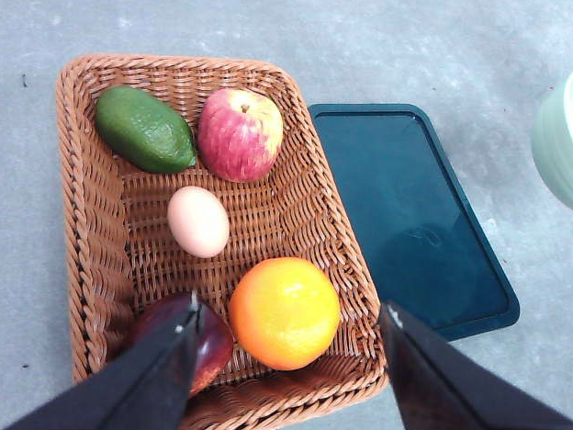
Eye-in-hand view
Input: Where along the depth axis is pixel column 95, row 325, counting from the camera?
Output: approx. 24.4 cm
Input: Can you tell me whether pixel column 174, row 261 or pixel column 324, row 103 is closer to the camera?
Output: pixel column 174, row 261
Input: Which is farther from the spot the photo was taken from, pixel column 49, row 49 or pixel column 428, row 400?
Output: pixel column 49, row 49
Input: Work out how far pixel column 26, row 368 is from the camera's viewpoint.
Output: approx. 28.0 cm
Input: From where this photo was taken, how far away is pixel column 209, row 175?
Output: approx. 37.6 cm
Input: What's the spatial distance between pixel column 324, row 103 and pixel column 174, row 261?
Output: approx. 25.1 cm
